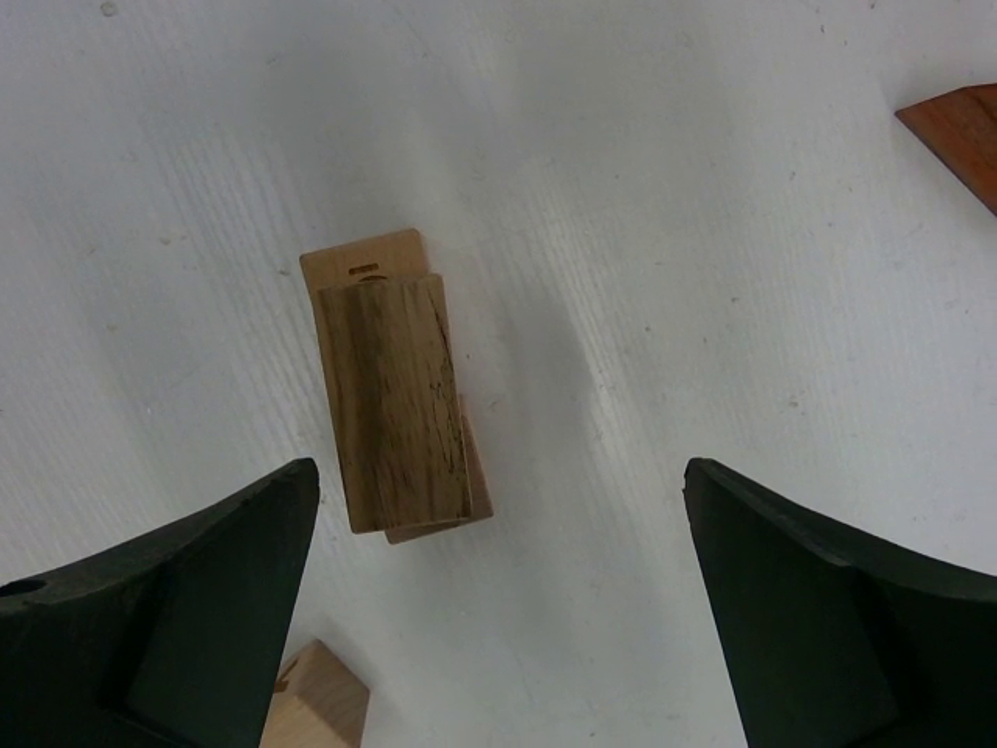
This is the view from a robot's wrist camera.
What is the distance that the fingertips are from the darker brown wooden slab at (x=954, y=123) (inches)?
It measures 6.8 inches.
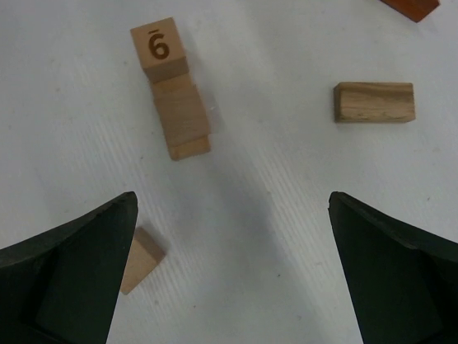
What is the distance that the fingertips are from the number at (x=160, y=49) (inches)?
It measures 4.6 inches.
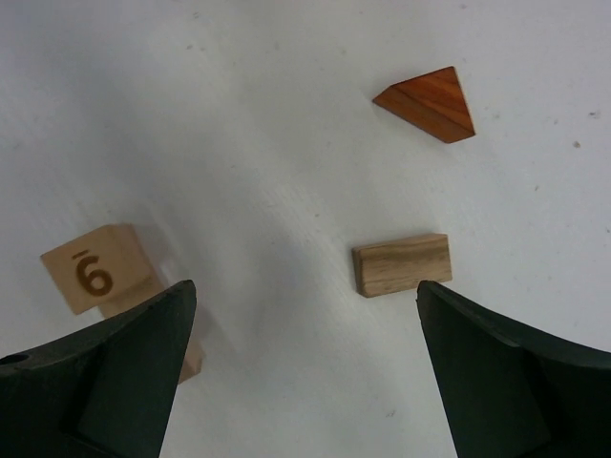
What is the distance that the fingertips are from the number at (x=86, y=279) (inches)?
It measures 3.8 inches.
